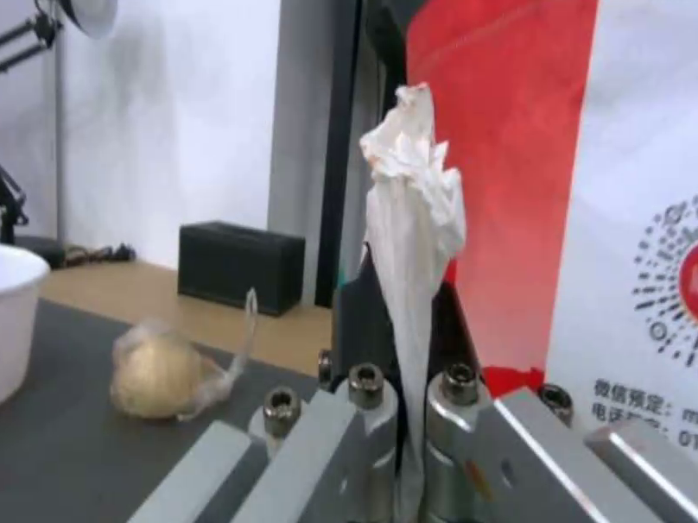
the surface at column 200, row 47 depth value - 87.4 cm
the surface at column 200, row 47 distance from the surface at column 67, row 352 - 57.9 cm
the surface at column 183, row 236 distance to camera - 76.9 cm
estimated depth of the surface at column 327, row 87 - 104.9 cm
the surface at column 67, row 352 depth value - 46.3 cm
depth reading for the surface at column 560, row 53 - 14.8 cm
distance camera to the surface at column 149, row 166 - 93.9 cm
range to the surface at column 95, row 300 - 68.1 cm
